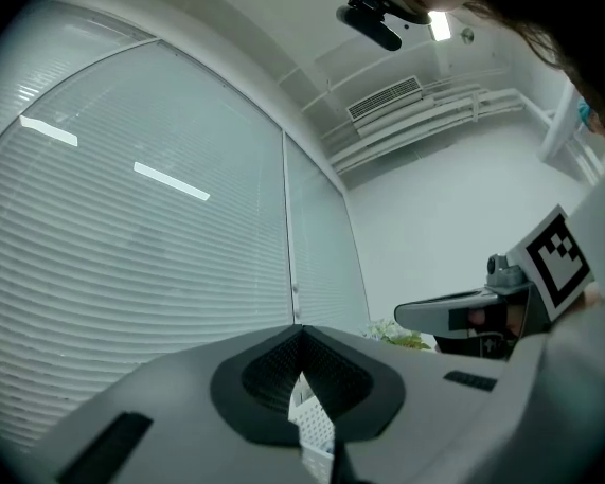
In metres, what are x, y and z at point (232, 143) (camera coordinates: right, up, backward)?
(-0.320, 0.459, -0.646)

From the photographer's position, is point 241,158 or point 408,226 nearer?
point 241,158

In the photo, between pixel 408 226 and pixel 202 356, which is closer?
pixel 202 356

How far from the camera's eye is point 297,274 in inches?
27.40

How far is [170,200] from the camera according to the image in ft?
1.186

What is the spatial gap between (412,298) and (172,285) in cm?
164.9

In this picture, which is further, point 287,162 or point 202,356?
point 287,162

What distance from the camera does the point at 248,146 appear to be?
2.415ft

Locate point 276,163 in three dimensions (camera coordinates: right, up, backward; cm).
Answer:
(-15.8, 47.4, -90.9)

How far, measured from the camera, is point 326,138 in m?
2.069

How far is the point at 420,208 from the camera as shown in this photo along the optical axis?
145.6 centimetres

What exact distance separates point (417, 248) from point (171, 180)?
1.802 meters

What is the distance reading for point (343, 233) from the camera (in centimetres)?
148.6

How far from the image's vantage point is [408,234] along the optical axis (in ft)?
4.756

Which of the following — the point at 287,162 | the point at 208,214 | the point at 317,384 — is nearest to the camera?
the point at 317,384

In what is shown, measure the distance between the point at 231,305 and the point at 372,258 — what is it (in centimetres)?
149.5

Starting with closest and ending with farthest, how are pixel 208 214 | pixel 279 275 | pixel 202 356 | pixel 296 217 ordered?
pixel 202 356
pixel 208 214
pixel 279 275
pixel 296 217

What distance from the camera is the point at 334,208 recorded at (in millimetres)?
1516

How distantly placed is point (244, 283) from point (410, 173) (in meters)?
2.112

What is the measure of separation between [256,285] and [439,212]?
5.872ft

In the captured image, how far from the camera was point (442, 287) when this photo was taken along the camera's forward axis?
110.7 centimetres

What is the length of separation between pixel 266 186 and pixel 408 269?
1420 millimetres

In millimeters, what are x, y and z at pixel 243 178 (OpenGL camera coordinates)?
(-249, 271, -634)
